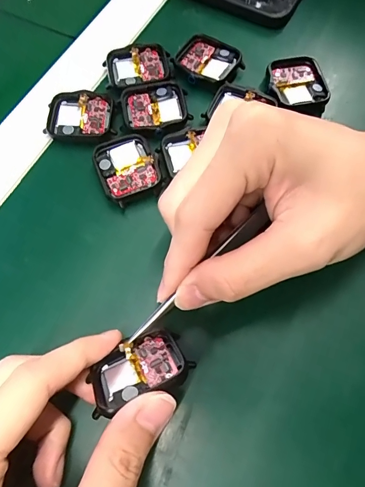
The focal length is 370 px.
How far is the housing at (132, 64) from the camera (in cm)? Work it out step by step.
Opposite edges: (107, 69), (169, 56)
Real span: about 4.6 cm
Span in the image = sqrt((169 - 107)^2 + (69 - 56)^2) = 63 px
Depth = focal length * real span / span in the image = 370 * 4.6 / 63 = 27.0 cm
